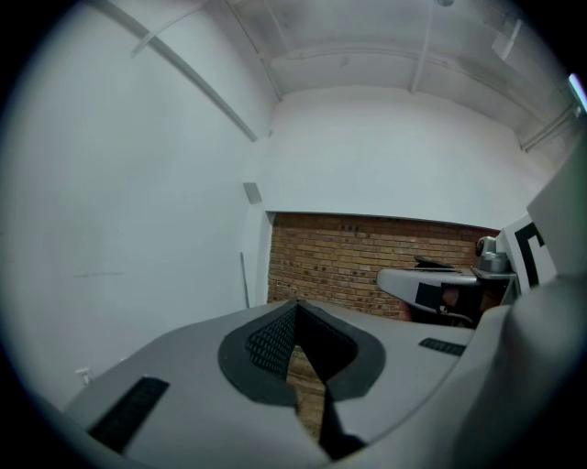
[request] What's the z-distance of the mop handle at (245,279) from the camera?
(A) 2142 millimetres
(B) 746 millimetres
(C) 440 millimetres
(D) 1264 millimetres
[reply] D
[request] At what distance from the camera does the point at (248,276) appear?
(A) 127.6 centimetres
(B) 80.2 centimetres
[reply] A
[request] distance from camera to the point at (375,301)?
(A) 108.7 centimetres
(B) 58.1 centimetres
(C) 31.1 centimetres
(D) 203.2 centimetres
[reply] A
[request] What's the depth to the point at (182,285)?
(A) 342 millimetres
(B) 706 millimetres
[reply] B
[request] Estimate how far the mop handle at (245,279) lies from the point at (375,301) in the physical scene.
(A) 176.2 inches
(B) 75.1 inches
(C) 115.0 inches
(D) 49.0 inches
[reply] D
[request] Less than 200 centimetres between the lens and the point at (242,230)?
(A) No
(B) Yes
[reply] B
